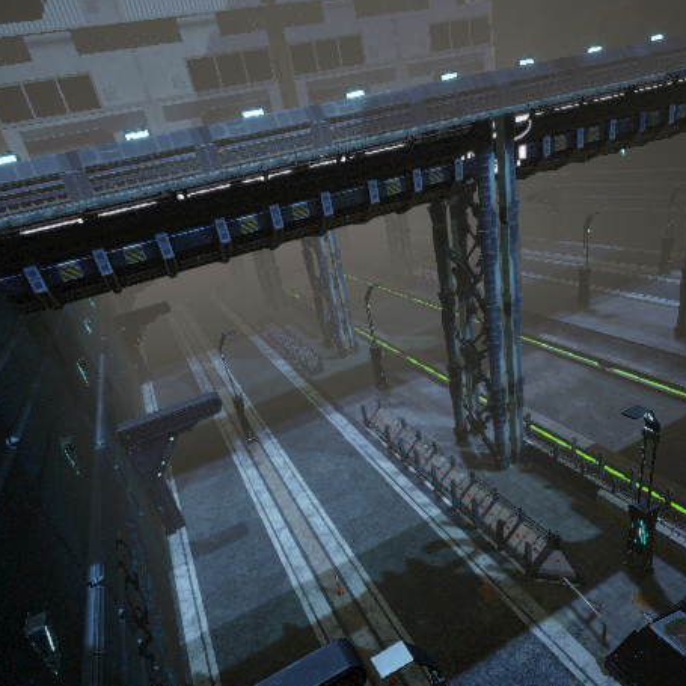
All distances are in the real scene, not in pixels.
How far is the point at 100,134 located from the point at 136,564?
142ft

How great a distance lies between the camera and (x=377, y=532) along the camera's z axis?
16.3 m

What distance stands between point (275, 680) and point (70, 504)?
5394 millimetres

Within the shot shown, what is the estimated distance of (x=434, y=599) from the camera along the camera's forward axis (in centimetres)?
1337

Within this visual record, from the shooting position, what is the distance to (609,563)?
524 inches

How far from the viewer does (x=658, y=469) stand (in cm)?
1787

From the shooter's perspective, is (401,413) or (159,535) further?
(401,413)

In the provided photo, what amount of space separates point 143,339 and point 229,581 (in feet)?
108

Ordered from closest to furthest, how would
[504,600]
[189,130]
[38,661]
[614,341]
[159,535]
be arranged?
[38,661] → [504,600] → [159,535] → [189,130] → [614,341]

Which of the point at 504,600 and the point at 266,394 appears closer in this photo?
the point at 504,600

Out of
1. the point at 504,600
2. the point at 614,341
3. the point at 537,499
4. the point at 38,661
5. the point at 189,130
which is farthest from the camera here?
the point at 614,341

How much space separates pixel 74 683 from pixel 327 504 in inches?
487

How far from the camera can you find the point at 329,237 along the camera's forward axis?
28716mm

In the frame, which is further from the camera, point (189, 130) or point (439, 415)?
point (189, 130)

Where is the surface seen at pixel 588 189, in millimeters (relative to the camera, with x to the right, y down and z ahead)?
(21125, -12897, 42517)

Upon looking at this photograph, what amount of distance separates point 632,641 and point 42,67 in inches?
2070

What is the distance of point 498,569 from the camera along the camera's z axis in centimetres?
1390

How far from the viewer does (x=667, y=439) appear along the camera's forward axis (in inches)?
762

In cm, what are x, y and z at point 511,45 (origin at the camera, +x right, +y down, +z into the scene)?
(2090, -3600, 6326)

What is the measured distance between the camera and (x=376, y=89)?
53.6 meters

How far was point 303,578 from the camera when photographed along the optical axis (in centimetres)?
1511

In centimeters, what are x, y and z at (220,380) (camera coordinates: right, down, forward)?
(-799, 265, 3190)

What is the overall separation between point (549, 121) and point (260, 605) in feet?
55.2
